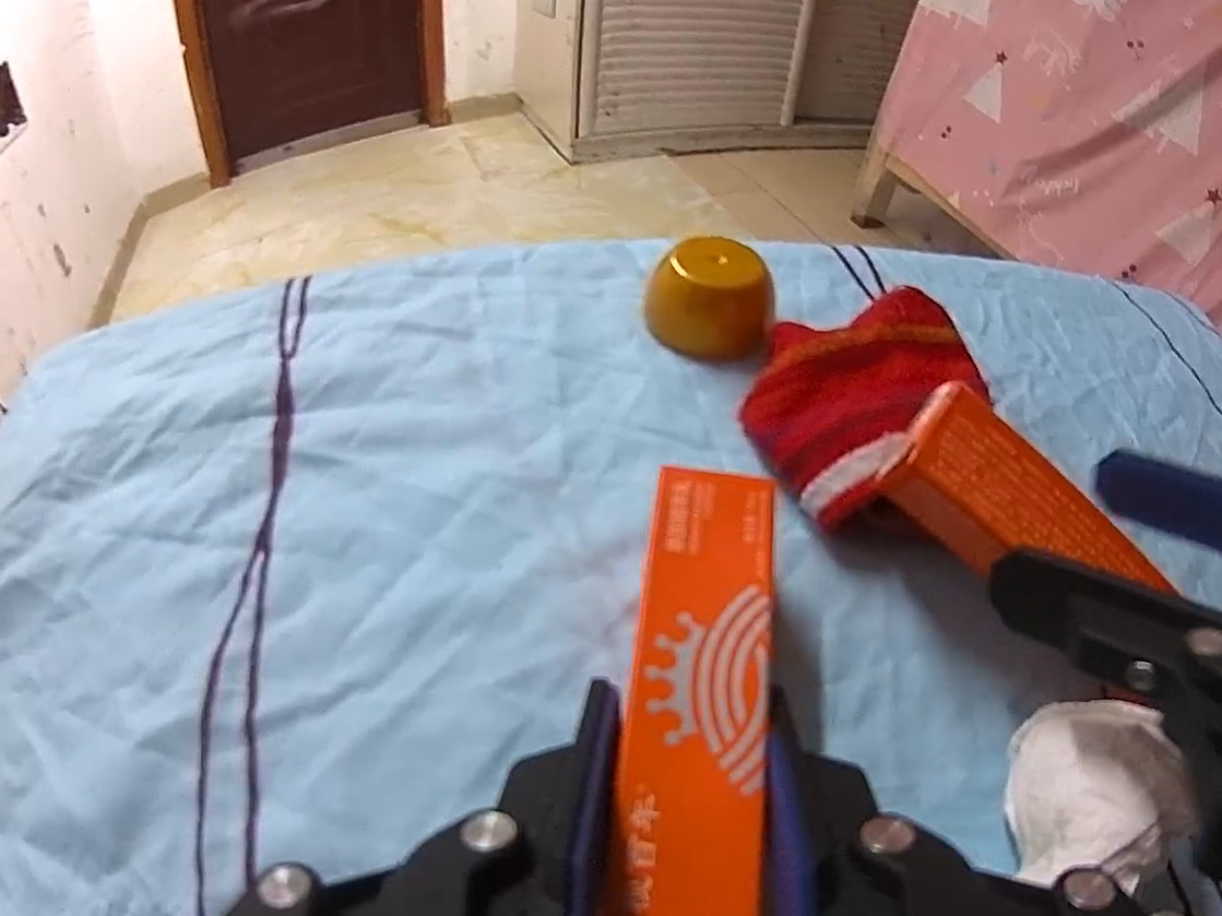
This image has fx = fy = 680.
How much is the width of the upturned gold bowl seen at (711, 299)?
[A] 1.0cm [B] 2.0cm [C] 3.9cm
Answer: C
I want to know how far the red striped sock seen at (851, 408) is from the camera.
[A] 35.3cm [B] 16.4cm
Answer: B
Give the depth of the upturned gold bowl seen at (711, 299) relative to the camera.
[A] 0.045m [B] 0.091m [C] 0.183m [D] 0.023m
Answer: C
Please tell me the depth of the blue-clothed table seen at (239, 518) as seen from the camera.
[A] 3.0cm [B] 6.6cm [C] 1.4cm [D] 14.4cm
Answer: D
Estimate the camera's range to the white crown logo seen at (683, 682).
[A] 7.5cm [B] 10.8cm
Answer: B
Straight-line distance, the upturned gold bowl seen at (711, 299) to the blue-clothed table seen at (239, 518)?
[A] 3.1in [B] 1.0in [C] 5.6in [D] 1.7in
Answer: C
